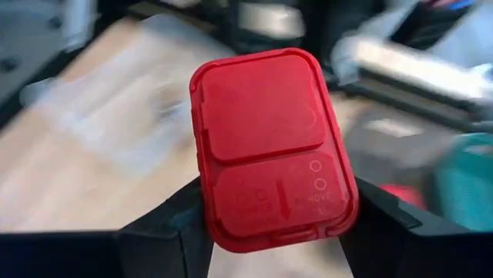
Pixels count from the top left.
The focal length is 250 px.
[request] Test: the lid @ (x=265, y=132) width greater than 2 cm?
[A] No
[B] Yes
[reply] B
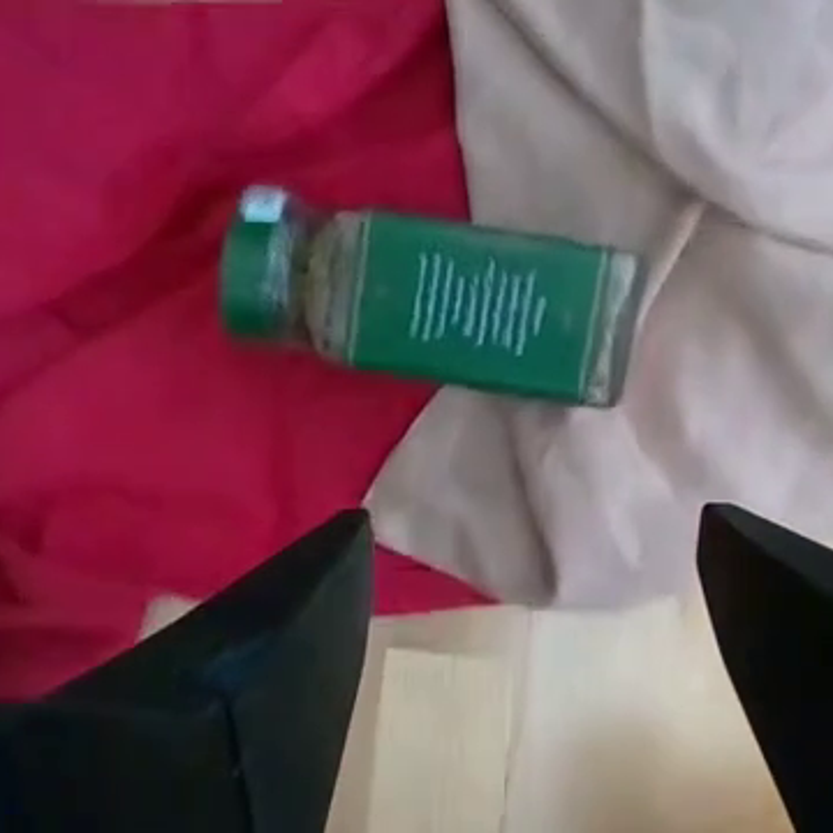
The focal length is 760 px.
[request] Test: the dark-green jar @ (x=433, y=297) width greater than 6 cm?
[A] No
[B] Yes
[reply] A
